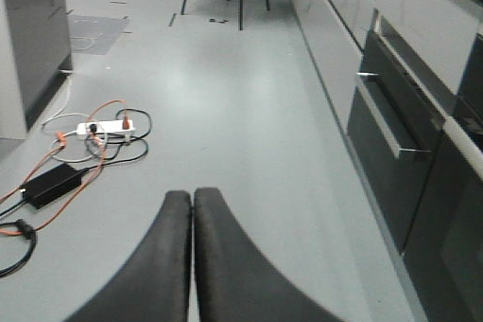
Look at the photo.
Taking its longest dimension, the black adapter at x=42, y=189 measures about 0.18 metres.
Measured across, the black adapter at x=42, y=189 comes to 0.09 metres.
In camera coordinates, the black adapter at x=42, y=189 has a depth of 1.45 metres.
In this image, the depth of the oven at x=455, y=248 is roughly 0.91 metres.
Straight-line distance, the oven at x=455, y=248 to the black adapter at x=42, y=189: 1.11 metres.
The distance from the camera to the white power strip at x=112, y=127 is 1.82 metres.
